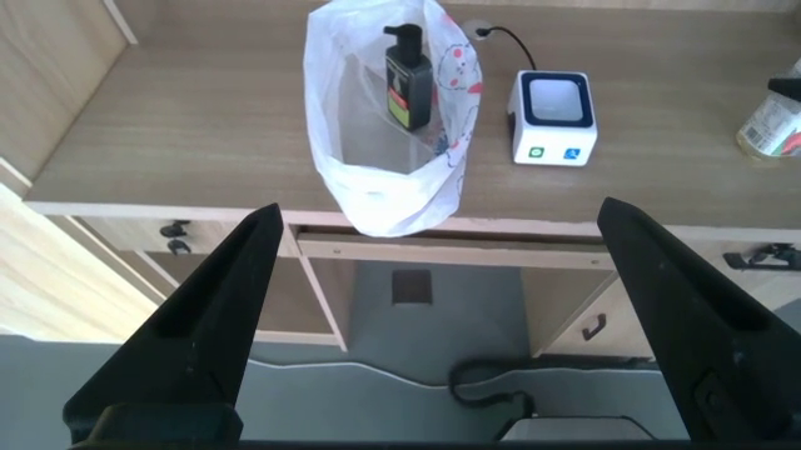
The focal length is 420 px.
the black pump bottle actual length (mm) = 134
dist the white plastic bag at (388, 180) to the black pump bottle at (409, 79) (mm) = 172
